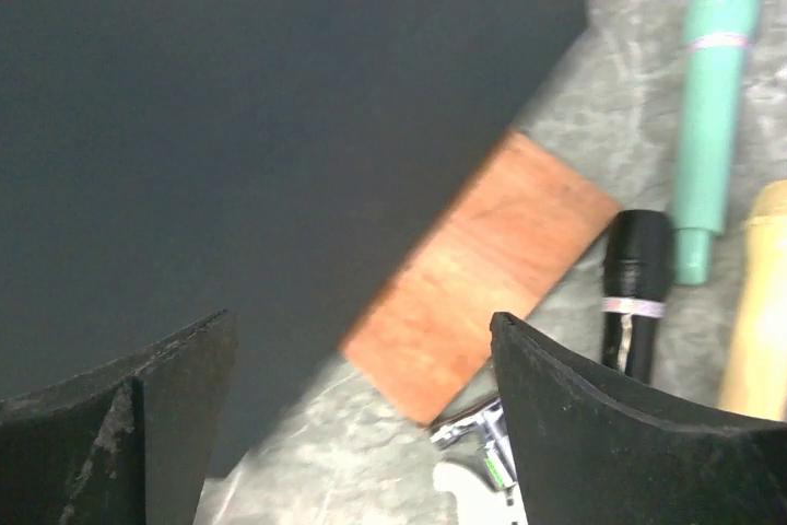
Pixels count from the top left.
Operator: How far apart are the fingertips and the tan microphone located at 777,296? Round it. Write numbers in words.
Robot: twenty-nine centimetres
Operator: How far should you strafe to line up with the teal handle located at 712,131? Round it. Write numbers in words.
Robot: right: twenty-three centimetres
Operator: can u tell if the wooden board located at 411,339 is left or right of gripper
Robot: right
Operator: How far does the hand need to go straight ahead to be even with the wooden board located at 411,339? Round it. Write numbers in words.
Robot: ten centimetres
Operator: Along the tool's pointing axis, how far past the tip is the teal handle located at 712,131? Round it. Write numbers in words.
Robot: twenty centimetres
